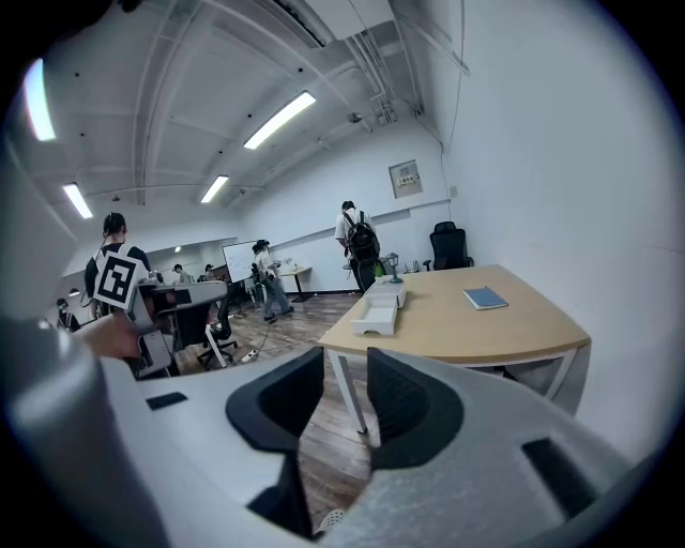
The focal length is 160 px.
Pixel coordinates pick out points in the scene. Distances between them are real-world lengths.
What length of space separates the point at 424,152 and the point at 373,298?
257.1 cm

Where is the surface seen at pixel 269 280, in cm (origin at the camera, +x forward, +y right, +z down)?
(296.2, -142.3, 22.2)

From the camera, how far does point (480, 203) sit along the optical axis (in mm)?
1183

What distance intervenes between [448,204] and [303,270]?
10.303 ft

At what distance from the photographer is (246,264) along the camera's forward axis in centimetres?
380.1

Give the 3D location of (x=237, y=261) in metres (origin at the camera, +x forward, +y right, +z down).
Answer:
(3.590, -2.620, -0.194)

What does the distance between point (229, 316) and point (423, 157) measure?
5406 millimetres

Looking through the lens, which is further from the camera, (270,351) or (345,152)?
(345,152)

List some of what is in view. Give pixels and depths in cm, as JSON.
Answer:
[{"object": "box", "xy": [380, 311], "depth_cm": 77.7}]

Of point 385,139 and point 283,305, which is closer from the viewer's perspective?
point 385,139

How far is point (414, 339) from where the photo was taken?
0.53 meters

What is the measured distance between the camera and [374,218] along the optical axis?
2804 millimetres

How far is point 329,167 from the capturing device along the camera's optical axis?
9.459ft

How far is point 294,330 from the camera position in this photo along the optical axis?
239.4 cm

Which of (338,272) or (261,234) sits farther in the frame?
(261,234)

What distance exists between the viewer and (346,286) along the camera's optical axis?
11.621ft

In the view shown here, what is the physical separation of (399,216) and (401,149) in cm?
113.7

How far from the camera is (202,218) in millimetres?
3702
